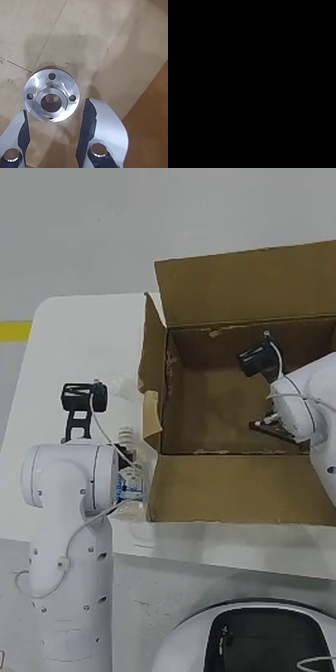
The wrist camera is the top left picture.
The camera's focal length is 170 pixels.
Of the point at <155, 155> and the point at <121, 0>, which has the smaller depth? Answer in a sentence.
In the depth comparison of the point at <155, 155> and the point at <121, 0>, the closer one is the point at <155, 155>.
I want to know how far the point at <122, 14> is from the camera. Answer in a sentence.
In camera coordinates, the point at <122, 14> has a depth of 0.162 metres.
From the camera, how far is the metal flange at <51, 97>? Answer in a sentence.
The metal flange at <51, 97> lies at roughly 0.159 metres from the camera.
